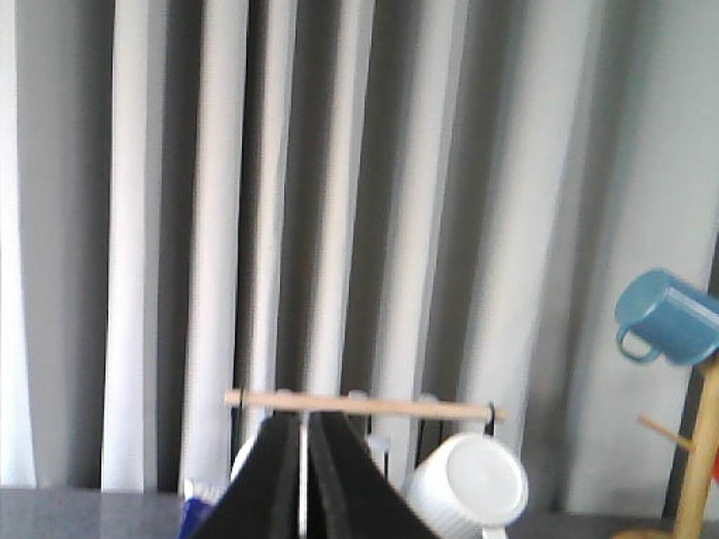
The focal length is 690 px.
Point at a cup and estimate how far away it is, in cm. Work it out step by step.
Location: (678, 320)
Edges: (650, 361), (690, 285)
Span in the image = √((690 − 650)² + (361 − 285)²) = 86 px
True span ≈ 8.3 cm
Distance from the camera = focal length × true span ÷ span in the image = 690 × 8.3 ÷ 86 = 66.6 cm
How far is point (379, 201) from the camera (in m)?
0.722
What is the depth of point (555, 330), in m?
0.770
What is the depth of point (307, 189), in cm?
71.3
